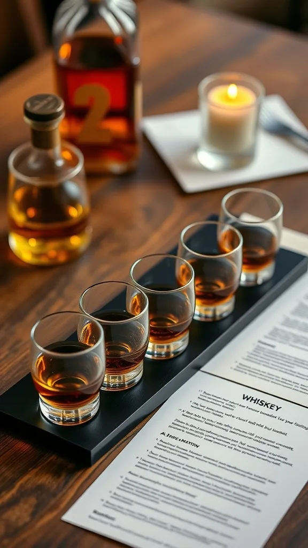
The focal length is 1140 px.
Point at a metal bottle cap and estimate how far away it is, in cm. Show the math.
Position in the image: (44, 108)
Endpoints: (23, 109), (63, 106)
Apparent size = √((63 − 23)² + (109 − 106)²) = 40 px
True size ≈ 3.5 cm
Distance from the camera = focal length × true size / apparent size = 1140 × 3.5 / 40 = 99.8 cm
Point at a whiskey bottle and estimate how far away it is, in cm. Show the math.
Position in the image: (47, 189)
Endpoints: (43, 94), (51, 264)
Apparent size = √((51 − 43)² + (264 − 94)²) = 170 px
True size ≈ 15.6 cm
Distance from the camera = focal length × true size / apparent size = 1140 × 15.6 / 170 = 104.6 cm
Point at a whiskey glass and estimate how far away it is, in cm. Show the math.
Position in the image: (68, 366)
Endpoints: (64, 312), (70, 424)
Apparent size = √((70 − 64)² + (424 − 312)²) = 112 px
True size ≈ 8.6 cm
Distance from the camera = focal length × true size / apparent size = 1140 × 8.6 / 112 = 87.5 cm
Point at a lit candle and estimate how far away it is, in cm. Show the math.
Position in the image: (229, 119)
Endpoints: (223, 168), (233, 74)
Apparent size = √((233 − 223)² + (168 − 74)²) = 95 px
True size ≈ 9.9 cm
Distance from the camera = focal length × true size / apparent size = 1140 × 9.9 / 95 = 118.8 cm
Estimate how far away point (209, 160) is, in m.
1.215
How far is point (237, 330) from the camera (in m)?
1.010
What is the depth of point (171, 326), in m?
0.936
